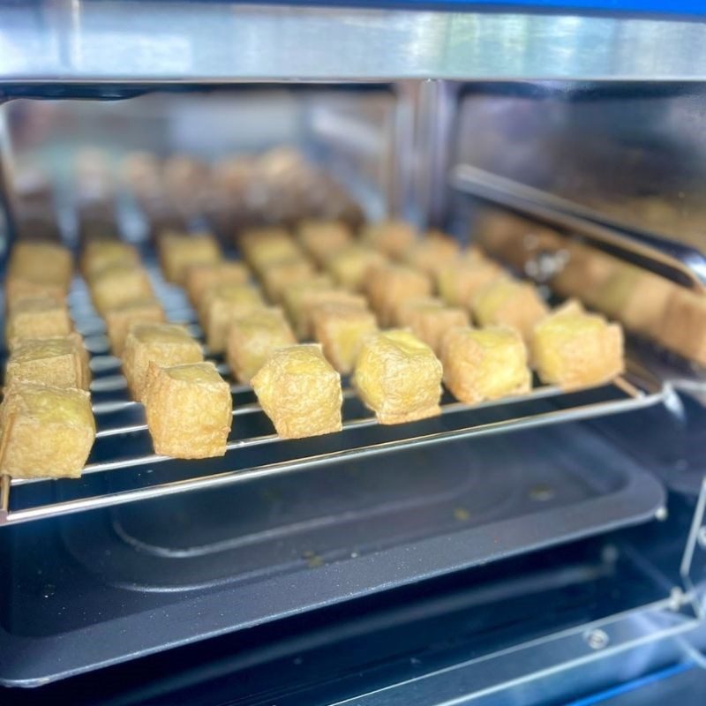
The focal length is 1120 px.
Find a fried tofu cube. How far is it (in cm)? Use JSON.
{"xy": [188, 410], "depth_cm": 37.9}
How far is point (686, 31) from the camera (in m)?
0.371
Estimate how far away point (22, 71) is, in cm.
32.4
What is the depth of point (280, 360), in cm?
39.8
